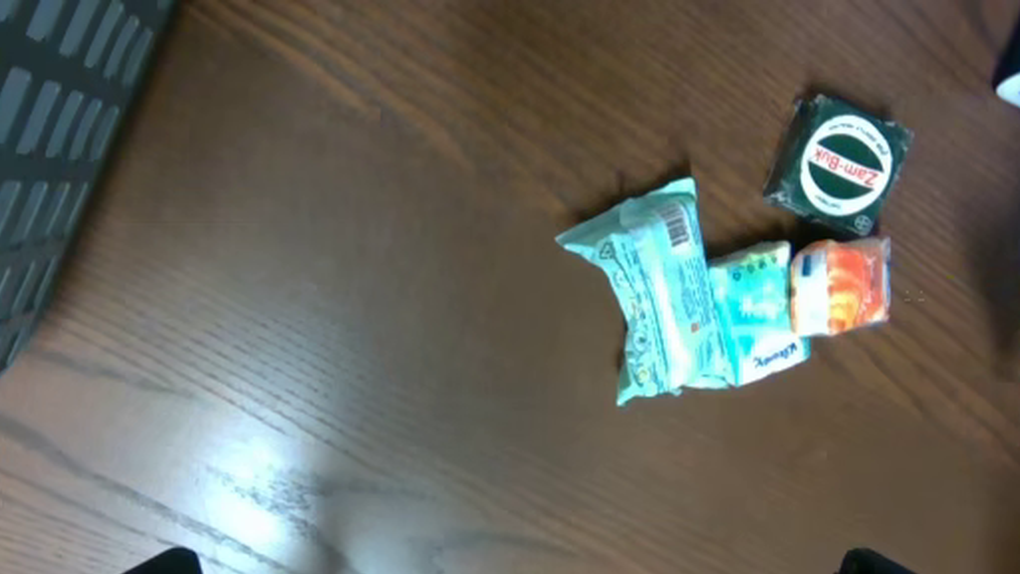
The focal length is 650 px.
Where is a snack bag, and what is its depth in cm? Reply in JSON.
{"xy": [837, 270], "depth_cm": 35.6}
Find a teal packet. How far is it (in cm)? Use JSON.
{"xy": [638, 240], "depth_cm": 34.5}
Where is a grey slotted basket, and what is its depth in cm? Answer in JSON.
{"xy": [4, 76], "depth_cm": 20.0}
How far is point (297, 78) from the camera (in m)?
0.332
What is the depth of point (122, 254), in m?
0.332
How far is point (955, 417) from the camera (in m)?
0.449
